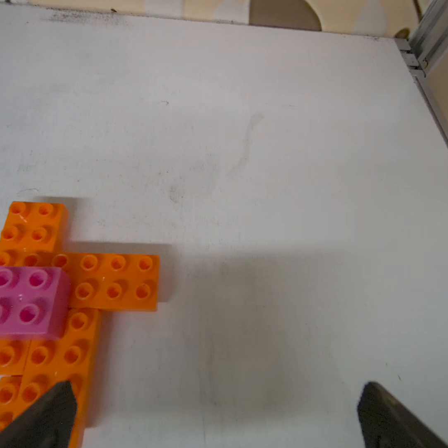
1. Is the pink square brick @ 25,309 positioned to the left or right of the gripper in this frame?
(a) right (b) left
b
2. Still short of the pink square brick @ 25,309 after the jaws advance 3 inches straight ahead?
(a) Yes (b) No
b
